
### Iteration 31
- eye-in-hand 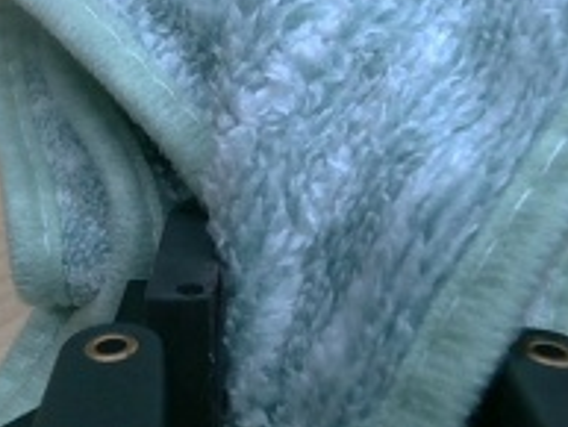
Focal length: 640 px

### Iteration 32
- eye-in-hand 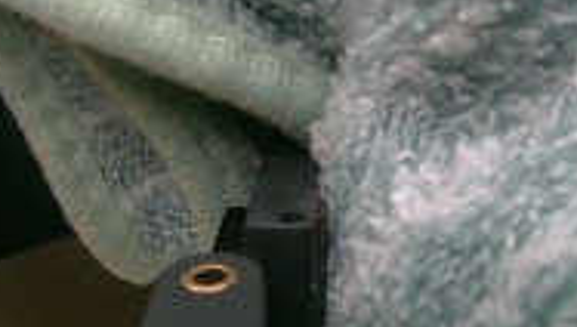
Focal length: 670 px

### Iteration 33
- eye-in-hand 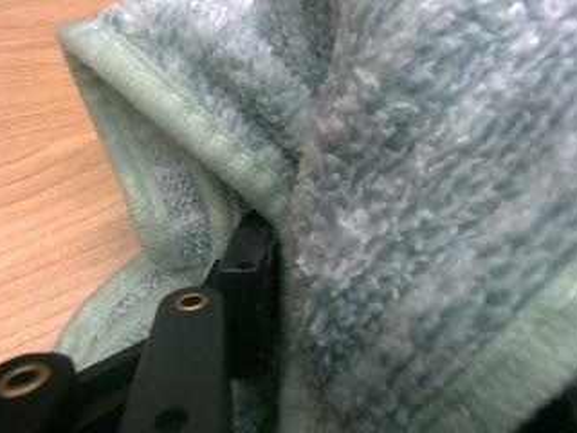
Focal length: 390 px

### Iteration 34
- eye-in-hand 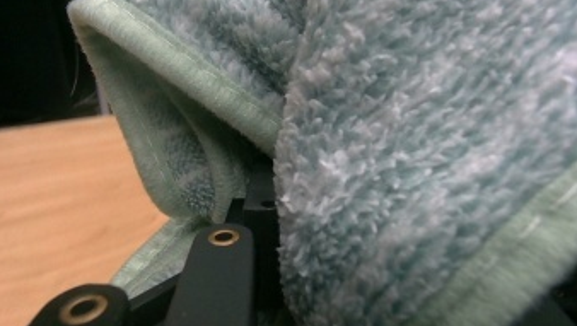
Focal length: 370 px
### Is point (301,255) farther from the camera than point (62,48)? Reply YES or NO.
NO

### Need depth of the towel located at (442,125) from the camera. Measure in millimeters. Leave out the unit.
58

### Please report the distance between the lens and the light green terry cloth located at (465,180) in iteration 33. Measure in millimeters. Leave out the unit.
55

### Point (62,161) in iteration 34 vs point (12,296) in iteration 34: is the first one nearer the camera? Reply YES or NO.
NO

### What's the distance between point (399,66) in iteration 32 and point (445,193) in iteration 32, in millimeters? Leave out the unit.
17

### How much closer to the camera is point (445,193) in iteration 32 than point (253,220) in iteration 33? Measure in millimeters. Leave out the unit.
25

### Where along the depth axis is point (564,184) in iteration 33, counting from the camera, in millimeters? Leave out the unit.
47

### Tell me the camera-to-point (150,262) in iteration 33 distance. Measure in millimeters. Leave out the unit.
110

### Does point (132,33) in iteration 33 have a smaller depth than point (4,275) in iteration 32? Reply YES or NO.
YES

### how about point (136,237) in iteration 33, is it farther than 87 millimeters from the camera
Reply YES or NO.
YES

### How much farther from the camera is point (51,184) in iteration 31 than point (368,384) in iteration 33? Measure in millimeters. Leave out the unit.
48

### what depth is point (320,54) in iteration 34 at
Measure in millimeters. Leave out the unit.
70

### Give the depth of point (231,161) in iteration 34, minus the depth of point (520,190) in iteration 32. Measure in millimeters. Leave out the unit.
43

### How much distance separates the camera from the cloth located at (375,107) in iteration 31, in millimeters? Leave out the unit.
81

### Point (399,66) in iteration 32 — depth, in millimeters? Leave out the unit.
81

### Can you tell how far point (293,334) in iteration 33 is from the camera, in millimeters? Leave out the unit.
85

